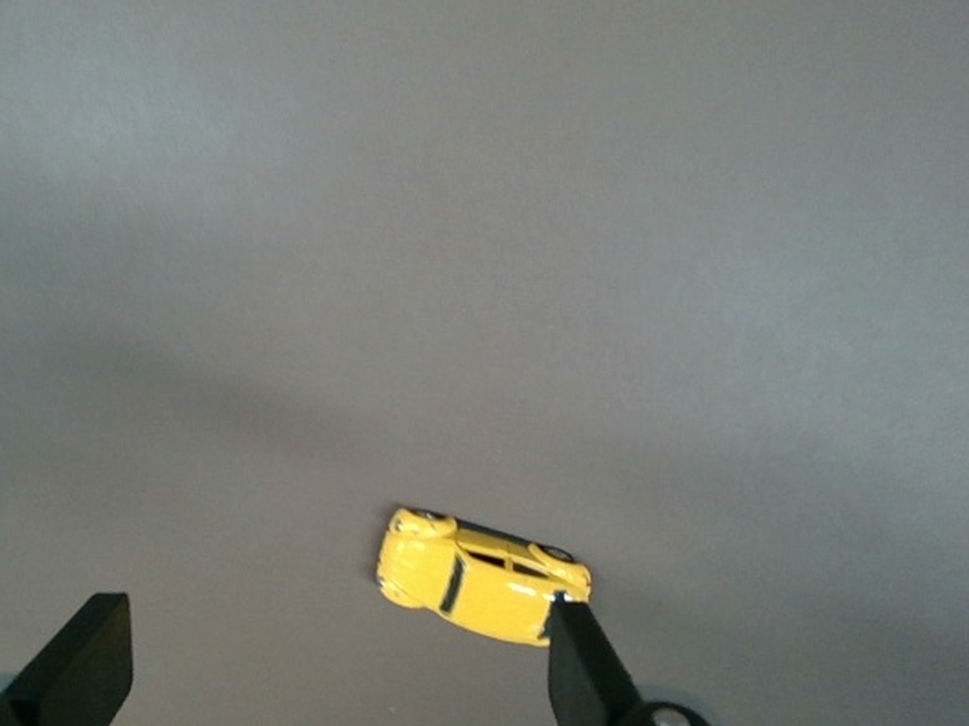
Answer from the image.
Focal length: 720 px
Say whether the car is less than 8 cm from the pincer tips. Return JSON.
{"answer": false}
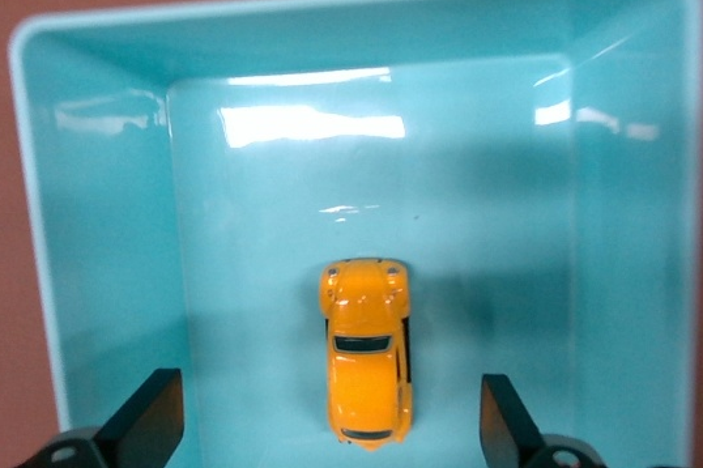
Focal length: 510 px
Say whether the turquoise bin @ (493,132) is less than 7 cm from the pincer tips. Return JSON.
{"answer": false}
